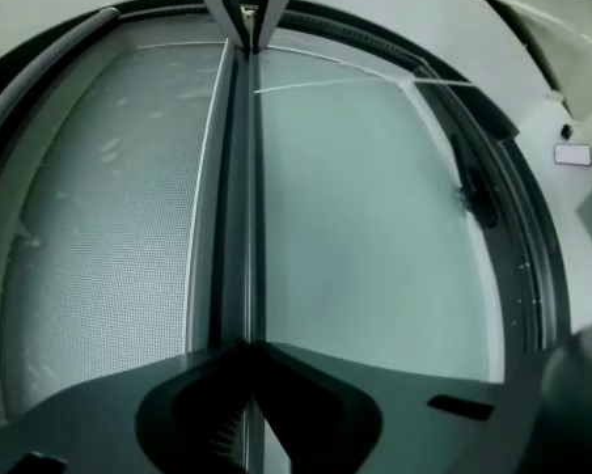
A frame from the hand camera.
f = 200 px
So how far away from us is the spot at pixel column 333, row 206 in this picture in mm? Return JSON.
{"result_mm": 199}
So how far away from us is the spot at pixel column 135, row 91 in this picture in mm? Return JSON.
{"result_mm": 207}
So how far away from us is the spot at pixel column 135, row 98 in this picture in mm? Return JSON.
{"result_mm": 202}
